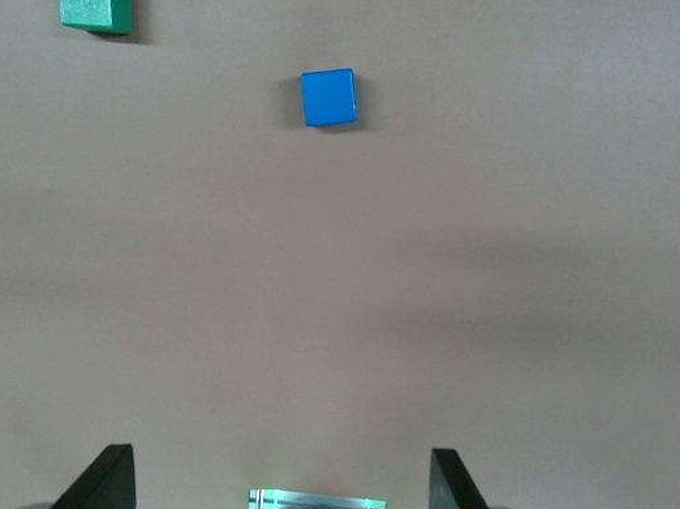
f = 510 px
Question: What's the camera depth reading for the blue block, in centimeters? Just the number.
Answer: 49.2

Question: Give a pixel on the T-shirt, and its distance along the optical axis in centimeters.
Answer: Can't see any T-shirt

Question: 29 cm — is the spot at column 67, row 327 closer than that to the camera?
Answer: No

